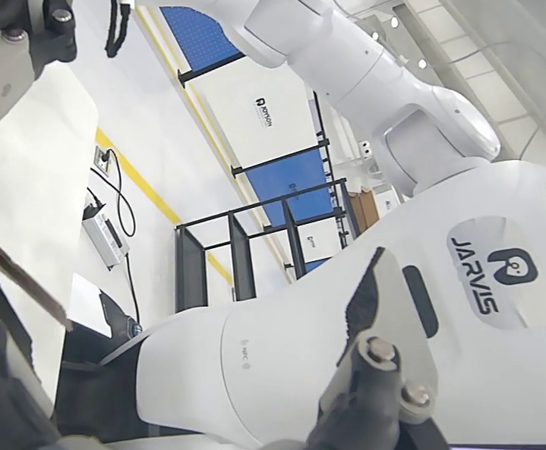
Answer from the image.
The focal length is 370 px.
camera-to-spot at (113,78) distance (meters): 2.02
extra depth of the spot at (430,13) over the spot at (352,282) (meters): 4.47
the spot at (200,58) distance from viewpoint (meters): 3.13
